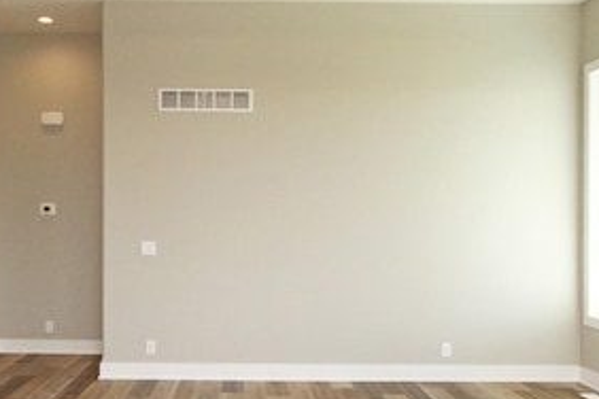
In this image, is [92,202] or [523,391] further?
[92,202]

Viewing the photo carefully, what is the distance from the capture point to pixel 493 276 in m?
5.96

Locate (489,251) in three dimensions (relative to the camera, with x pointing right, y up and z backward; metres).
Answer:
(1.57, -0.42, -5.95)

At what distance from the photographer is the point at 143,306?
5.71 m

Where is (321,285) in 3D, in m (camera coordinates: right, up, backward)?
(0.17, -0.71, -5.83)

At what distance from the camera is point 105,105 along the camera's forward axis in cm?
564

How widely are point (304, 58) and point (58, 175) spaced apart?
276 centimetres

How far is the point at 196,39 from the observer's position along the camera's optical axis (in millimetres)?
5740

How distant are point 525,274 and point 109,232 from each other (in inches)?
137

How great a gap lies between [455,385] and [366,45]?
2875 millimetres

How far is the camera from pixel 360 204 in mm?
5868

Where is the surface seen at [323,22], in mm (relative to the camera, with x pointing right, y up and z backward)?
(195, 1507, -5842)

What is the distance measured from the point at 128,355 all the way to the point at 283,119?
2337 millimetres

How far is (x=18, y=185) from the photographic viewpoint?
672 centimetres

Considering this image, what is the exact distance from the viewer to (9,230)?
265 inches

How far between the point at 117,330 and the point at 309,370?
5.28ft

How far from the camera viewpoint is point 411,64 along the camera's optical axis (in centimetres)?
591

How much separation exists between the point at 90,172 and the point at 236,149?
1826 millimetres

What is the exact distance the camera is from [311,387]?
5591 millimetres
